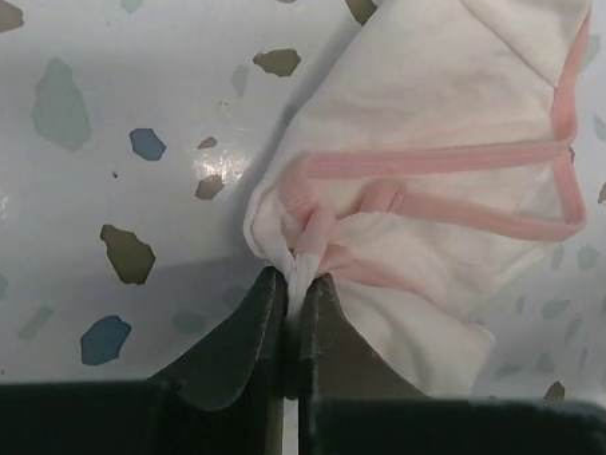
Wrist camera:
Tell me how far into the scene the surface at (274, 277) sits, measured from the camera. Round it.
5 inches
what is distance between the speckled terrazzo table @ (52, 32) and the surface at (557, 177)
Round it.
7 inches
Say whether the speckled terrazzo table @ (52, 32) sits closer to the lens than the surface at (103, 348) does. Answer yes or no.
yes
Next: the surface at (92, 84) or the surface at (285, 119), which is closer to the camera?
the surface at (92, 84)
